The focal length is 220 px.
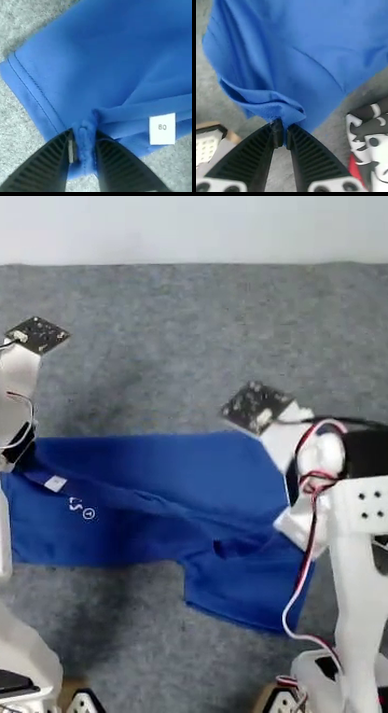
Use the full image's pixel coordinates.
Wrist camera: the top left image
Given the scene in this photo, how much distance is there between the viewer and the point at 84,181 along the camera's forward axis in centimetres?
23.5

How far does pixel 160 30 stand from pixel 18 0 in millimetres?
108

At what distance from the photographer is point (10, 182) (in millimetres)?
87

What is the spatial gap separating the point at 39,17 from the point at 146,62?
0.292 feet

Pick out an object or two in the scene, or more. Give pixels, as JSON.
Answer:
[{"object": "small white label", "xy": [162, 129]}]

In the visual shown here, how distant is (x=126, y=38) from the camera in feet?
0.540

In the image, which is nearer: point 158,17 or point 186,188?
point 158,17

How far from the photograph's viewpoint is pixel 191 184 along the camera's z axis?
0.818ft

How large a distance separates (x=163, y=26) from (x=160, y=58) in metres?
0.023

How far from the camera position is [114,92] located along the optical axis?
6.76 inches

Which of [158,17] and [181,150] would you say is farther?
[181,150]

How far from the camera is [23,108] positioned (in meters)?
0.188

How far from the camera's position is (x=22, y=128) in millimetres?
199

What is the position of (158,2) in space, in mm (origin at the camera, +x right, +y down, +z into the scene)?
(44, -66, 157)

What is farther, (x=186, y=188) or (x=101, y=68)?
(x=186, y=188)

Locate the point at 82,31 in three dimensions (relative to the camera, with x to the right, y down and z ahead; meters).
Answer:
(-0.010, -0.047, 0.160)

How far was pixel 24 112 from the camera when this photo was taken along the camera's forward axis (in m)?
0.190

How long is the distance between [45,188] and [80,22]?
114 millimetres
